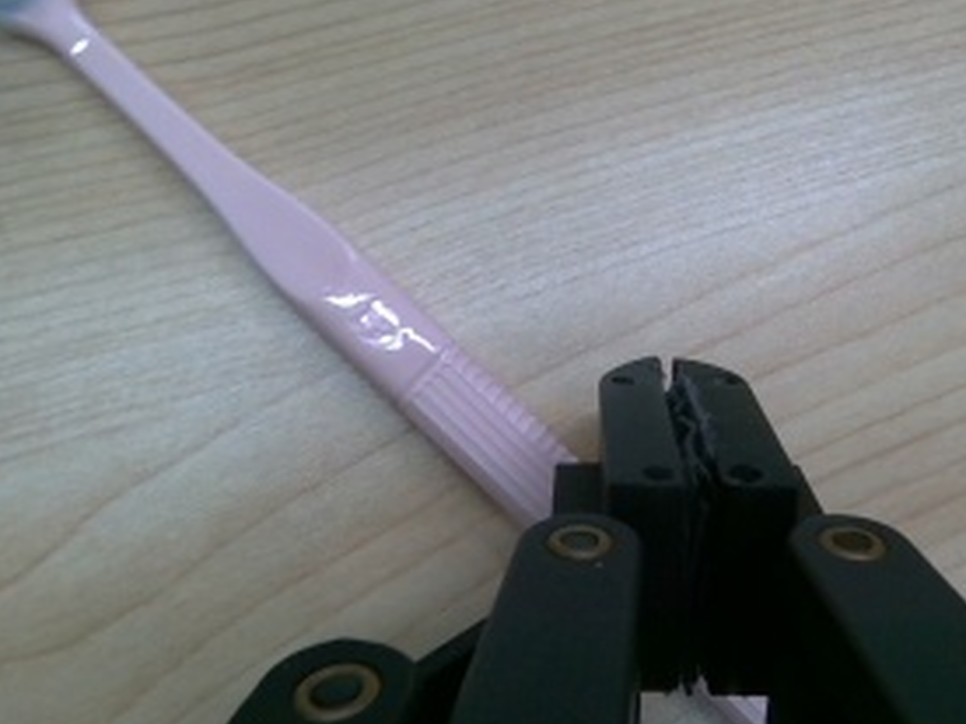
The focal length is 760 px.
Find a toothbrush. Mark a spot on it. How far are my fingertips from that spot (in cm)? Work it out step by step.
Where the fingertips would meet: at (659, 426), depth ≈ 11.2 cm
Toothbrush: at (383, 334), depth ≈ 11.2 cm
Ahead = object depth − fingertip depth = 11.2 − 11.2 = 0.0 cm
Right of the fingertips ≈ -4.1 cm
Down from the fingertips ≈ -1.4 cm
Total distance = √(ahead² + right² + down²) = √(0.0² + (-4.1)² + (-1.4)²) = 4.3 cm
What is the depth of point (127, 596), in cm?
10.4
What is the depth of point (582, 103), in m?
0.12
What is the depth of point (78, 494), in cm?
10.4
